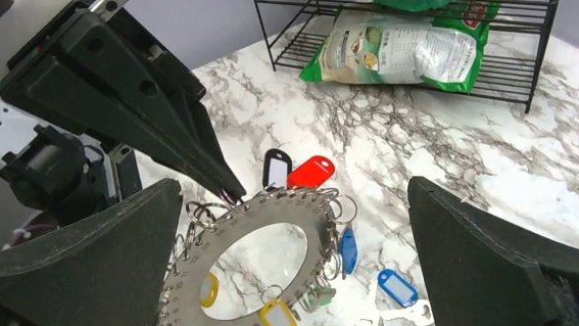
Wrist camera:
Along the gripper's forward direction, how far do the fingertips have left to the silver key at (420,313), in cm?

3.9 cm along the approach axis.

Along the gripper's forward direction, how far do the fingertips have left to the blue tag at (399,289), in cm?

6.5 cm along the approach axis.

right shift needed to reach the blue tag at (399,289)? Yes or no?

Yes

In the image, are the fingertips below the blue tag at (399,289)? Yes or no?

No.

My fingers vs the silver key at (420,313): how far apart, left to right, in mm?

I'd say 120 mm to the right.

